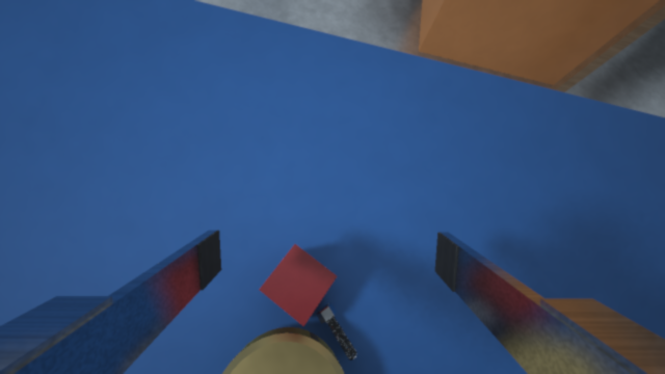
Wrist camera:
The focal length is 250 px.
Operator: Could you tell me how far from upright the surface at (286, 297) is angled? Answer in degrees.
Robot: around 90°
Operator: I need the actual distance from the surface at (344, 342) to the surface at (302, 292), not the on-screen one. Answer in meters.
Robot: around 0.054 m
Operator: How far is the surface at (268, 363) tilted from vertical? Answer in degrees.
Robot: around 90°
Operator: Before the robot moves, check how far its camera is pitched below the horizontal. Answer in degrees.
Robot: around 67°
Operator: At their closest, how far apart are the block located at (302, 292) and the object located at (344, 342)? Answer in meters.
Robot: around 0.005 m
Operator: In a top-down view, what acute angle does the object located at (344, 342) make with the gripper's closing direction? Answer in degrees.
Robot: around 55°
